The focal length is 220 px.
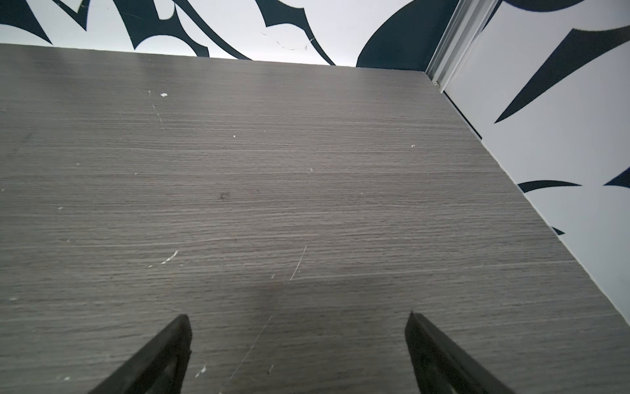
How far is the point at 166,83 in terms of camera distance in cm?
29.5

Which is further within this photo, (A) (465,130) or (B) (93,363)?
(A) (465,130)

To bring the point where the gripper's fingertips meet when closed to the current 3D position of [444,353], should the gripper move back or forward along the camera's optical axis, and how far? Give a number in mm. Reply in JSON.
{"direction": "back", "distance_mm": 24}

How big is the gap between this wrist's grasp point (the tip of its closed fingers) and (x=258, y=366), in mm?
57

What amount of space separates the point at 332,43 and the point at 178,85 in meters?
0.263

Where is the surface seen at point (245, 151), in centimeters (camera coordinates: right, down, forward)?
(-5.8, -4.7, 23.2)

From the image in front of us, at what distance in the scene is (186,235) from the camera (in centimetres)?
17.1

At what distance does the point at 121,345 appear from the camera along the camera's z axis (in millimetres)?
127

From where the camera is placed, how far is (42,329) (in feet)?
0.420

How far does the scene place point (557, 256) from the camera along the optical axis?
0.190 meters

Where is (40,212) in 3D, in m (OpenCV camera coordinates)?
(-0.203, 0.010, 0.171)

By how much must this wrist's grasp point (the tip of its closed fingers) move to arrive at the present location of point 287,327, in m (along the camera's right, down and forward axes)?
(-0.007, 0.026, 0.046)

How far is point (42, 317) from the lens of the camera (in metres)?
0.131

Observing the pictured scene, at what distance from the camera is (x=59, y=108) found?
0.247 meters

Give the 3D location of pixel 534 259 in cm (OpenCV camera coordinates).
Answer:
(19.8, 4.8, 18.6)

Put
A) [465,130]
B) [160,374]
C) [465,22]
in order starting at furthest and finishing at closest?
[465,22] → [465,130] → [160,374]

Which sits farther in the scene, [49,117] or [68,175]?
[49,117]

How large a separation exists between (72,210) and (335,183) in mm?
221

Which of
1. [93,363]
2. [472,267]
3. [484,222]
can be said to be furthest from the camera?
[484,222]

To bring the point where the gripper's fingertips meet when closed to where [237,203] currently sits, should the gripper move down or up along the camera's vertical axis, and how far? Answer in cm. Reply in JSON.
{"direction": "up", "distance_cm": 4.7}

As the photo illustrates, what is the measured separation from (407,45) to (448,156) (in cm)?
25.5

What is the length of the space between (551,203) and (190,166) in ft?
1.348

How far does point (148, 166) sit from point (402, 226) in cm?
23.8

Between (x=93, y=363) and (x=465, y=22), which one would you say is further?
(x=465, y=22)

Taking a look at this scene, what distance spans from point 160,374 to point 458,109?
510 millimetres

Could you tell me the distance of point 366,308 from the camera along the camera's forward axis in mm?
151

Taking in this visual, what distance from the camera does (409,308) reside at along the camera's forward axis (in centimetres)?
15.3
